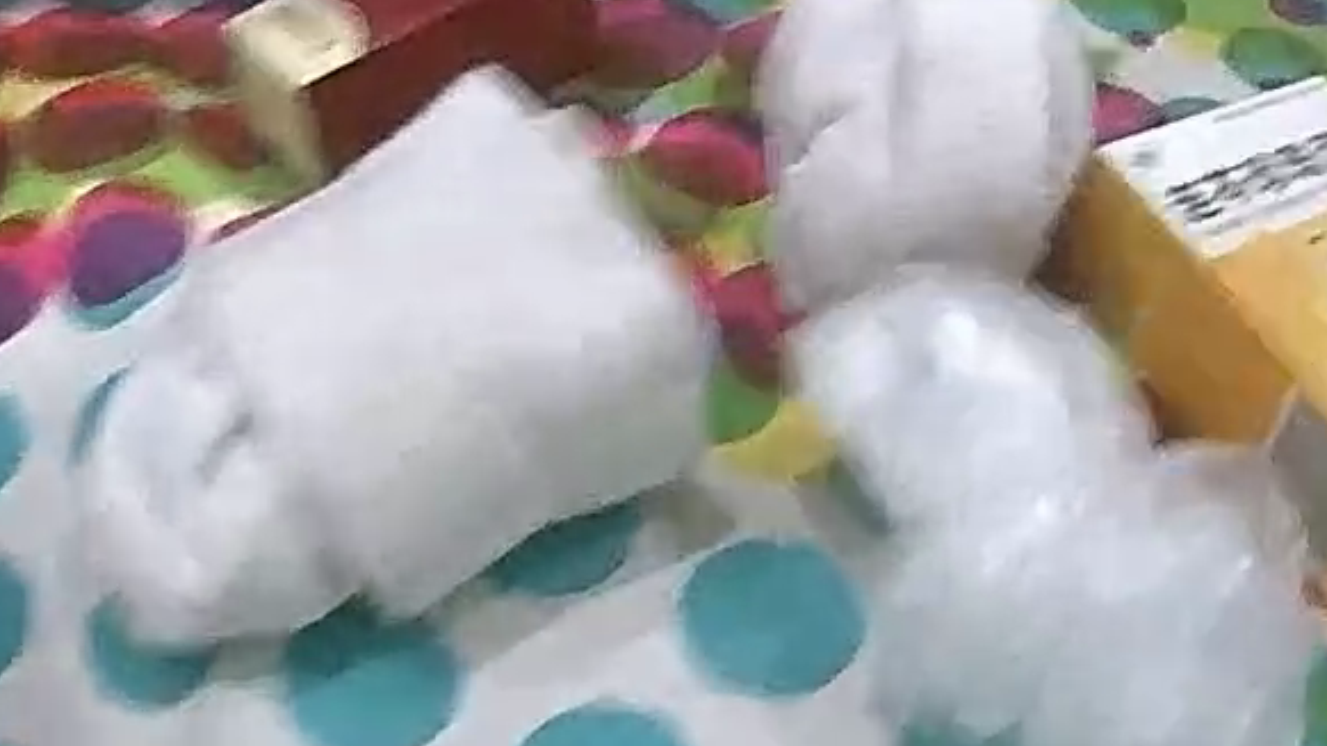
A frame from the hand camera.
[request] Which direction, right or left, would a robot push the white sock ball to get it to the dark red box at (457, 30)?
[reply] left
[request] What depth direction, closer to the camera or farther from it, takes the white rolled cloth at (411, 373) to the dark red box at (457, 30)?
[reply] farther
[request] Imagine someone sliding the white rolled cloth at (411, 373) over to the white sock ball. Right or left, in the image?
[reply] right
